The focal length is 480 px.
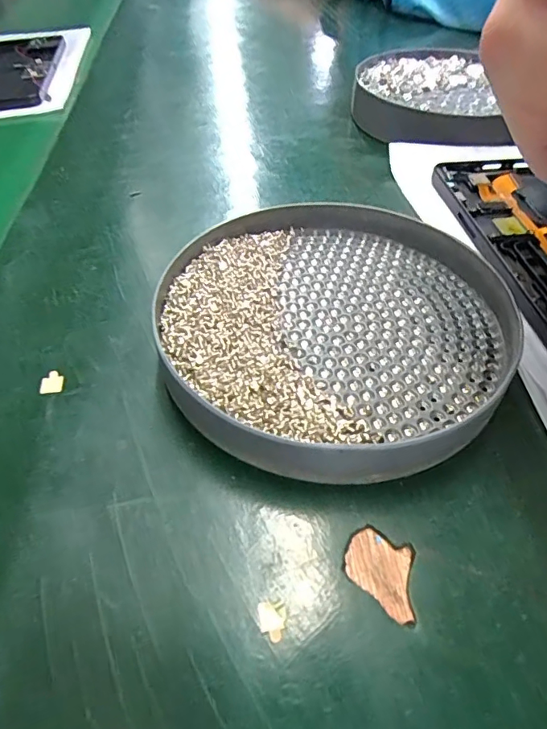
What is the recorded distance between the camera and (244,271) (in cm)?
17.6

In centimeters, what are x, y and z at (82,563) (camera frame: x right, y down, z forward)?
(-4.6, 4.8, 11.6)

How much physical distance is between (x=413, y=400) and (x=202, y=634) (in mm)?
83

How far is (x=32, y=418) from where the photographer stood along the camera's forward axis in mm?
144

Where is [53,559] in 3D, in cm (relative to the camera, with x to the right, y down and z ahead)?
(-5.3, 4.7, 11.6)

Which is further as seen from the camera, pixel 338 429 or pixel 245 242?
pixel 245 242

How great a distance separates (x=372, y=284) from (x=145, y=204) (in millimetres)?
123

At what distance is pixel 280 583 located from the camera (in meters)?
0.114

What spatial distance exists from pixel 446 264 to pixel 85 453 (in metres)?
0.143

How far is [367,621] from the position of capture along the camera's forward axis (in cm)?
10.8

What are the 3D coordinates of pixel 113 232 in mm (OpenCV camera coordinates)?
(-71, -59, 213)

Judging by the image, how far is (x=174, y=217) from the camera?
0.736 feet

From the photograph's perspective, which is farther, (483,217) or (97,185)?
(97,185)

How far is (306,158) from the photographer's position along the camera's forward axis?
26.2cm

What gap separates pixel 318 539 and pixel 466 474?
0.150 feet

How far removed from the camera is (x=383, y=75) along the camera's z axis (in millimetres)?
304

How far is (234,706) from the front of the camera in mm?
98

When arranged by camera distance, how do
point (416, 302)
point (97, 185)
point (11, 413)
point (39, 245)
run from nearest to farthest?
point (11, 413), point (416, 302), point (39, 245), point (97, 185)

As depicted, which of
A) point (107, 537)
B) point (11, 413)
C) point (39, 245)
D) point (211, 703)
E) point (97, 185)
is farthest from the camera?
point (97, 185)

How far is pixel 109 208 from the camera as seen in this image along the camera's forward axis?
8.92 inches

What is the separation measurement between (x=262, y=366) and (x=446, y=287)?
0.258 ft

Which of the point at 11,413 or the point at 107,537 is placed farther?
the point at 11,413

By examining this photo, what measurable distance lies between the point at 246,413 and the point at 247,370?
0.056 feet
